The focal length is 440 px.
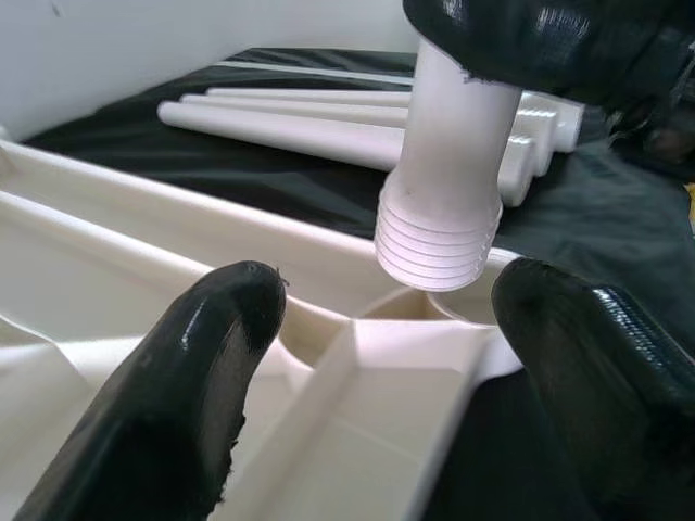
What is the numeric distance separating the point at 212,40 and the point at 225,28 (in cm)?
3.8

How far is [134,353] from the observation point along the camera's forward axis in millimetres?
64

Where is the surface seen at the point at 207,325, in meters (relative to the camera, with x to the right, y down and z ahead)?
(-0.022, 0.010, 0.068)

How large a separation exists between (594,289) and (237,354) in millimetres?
62

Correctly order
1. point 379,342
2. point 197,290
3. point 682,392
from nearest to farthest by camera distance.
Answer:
point 682,392
point 197,290
point 379,342

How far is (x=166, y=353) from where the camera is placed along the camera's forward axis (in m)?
0.06

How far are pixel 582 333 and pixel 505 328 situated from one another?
3.0 centimetres

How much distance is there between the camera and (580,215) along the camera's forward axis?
36.5 cm

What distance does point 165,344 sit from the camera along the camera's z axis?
2.49 inches

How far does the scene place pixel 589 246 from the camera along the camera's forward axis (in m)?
0.33

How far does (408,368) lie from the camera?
208mm

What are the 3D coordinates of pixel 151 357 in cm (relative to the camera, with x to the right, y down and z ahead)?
(-2.8, 1.4, 6.1)

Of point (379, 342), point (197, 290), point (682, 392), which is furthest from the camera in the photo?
point (379, 342)

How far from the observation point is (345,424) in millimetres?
190

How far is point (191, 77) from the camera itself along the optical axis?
2.701ft

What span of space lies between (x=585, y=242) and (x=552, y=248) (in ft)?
0.09

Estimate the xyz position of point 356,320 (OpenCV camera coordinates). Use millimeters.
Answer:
(4, 30, 214)

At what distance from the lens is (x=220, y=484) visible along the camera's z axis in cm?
6.8

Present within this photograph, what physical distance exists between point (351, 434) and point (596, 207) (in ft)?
1.00

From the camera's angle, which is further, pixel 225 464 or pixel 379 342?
pixel 379 342

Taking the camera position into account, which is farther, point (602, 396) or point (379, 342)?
point (379, 342)
